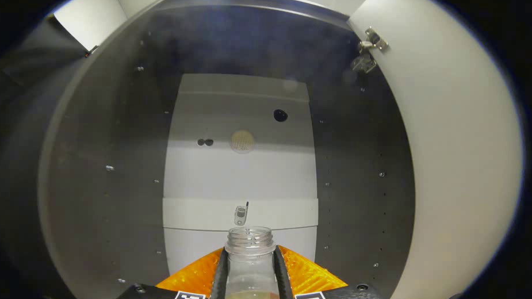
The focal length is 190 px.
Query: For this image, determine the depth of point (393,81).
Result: approximately 18.5 cm
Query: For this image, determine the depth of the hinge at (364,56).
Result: approximately 23.2 cm
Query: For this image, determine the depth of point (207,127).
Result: approximately 39.2 cm
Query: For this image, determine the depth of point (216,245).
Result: approximately 31.5 cm
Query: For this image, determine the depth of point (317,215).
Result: approximately 37.7 cm
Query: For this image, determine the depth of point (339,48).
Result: approximately 29.1 cm
